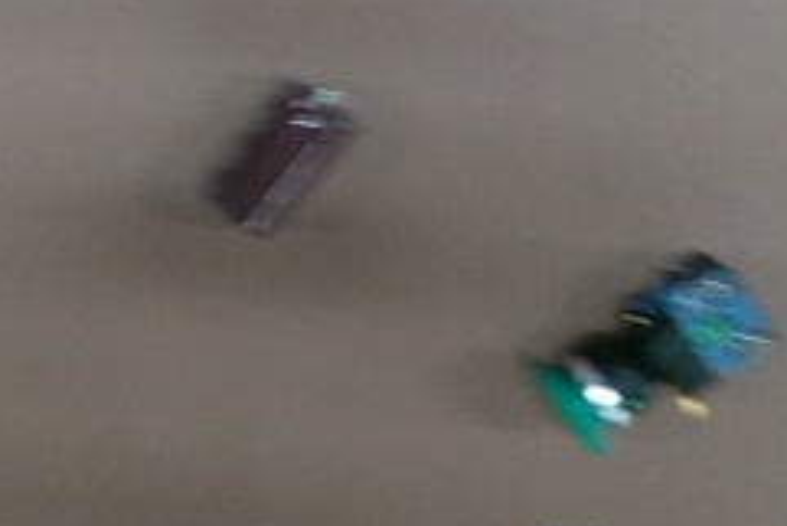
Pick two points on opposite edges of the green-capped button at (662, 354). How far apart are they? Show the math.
Real span ≈ 8.1 cm
Edge pixels: (565, 423), (752, 292)
Apparent span = √((752 − 565)² + (423 − 292)²) = 228 px
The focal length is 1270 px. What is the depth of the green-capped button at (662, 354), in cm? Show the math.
Depth = focal length × real span / apparent span = 1270 × 8.1 / 228 = 45.1 cm
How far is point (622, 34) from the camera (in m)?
0.452
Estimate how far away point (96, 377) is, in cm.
47.7
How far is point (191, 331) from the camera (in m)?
0.473
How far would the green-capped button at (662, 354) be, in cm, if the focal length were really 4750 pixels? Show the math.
Depth = focal length × real span / apparent span = 4750 × 8.1 / 228 = 168.8 cm
